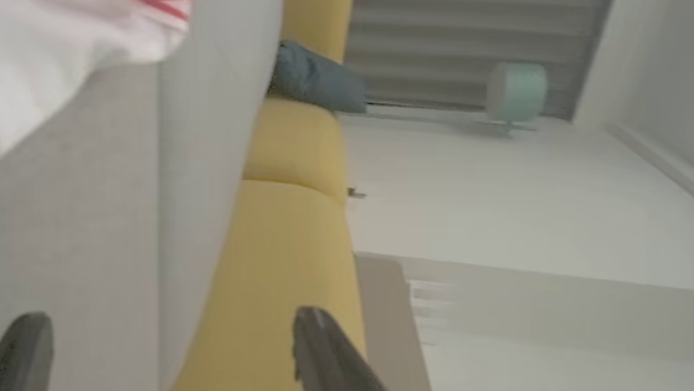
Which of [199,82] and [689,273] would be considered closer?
[199,82]

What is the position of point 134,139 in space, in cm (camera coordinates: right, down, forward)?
(-11.2, -3.2, 31.9)

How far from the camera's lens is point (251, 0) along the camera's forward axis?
1260 millimetres

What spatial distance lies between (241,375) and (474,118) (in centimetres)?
321.2

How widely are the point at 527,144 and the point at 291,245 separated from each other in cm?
244.7

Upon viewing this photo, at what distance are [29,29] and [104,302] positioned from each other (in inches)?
6.20

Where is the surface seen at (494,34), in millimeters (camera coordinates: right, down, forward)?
(789, -894, 3919)

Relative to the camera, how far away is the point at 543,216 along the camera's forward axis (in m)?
2.70

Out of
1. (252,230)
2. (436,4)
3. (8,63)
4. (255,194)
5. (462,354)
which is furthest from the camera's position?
(436,4)

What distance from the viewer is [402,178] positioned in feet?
9.53

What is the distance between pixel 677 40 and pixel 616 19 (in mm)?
311

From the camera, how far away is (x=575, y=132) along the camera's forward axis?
13.064ft

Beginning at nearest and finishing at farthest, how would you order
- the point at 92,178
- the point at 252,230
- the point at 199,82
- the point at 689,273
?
the point at 92,178, the point at 199,82, the point at 252,230, the point at 689,273

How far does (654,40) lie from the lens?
392.9 cm

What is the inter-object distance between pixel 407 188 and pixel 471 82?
56.66 inches

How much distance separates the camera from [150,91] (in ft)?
1.18

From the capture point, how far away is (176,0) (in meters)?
0.25

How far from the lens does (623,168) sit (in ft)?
11.30

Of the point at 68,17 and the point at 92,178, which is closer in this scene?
the point at 68,17

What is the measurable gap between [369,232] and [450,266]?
0.30 m

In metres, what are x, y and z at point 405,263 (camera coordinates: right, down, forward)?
(0.189, 0.234, 2.178)

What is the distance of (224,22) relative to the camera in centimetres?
89.0

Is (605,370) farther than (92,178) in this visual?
Yes
